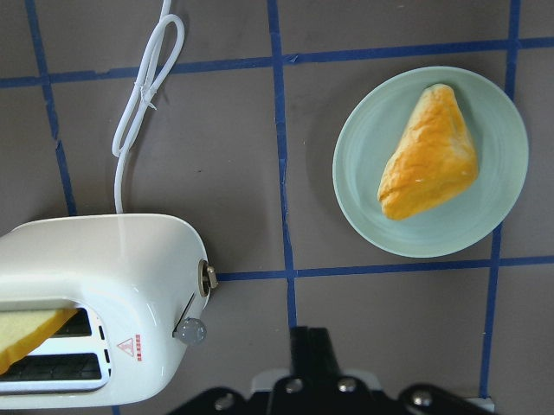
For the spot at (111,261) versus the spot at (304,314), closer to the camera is the spot at (111,261).
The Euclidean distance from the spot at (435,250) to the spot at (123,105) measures 38 cm.
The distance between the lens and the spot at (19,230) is 42 cm.
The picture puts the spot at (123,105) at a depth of 43 cm.
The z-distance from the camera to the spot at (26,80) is 42 cm.
